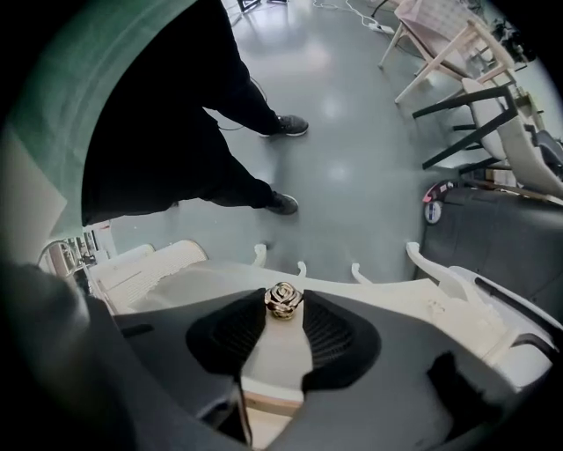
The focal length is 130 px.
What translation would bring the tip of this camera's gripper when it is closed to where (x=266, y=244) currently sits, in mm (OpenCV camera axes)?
(-104, 71, 710)

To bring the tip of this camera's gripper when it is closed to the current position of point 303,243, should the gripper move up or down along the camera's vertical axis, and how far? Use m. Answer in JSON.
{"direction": "down", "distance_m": 0.061}

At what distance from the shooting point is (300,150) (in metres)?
0.666

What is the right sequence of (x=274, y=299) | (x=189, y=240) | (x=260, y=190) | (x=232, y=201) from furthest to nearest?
1. (x=189, y=240)
2. (x=260, y=190)
3. (x=232, y=201)
4. (x=274, y=299)

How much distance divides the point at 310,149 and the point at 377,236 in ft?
2.126

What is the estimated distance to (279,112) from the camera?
626mm

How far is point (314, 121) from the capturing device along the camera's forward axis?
616mm

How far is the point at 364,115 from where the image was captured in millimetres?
560

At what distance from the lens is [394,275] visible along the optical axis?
0.749 m

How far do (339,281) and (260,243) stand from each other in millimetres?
577

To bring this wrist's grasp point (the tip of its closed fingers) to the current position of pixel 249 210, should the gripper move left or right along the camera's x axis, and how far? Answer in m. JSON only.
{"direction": "left", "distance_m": 0.202}

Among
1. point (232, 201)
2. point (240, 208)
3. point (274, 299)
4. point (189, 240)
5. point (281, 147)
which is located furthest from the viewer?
point (189, 240)

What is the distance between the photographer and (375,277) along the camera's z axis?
2.520ft

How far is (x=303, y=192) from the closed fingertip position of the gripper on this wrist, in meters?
0.662

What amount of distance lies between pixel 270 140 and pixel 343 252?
2.568ft

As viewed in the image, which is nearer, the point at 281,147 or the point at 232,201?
the point at 232,201

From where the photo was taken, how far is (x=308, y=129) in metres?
0.632

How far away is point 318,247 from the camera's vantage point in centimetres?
77.4

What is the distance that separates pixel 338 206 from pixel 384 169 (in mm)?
358

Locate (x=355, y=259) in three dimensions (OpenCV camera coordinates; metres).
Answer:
(0.450, 0.219, 0.758)

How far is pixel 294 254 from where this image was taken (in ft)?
2.641

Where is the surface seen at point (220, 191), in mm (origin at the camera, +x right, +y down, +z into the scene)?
(-188, -97, 365)

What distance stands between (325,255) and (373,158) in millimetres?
638

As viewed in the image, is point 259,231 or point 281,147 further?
point 259,231

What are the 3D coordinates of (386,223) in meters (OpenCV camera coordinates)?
(0.620, -0.007, 0.686)

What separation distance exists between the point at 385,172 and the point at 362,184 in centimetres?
16.7

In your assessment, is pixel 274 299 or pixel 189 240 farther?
pixel 189 240
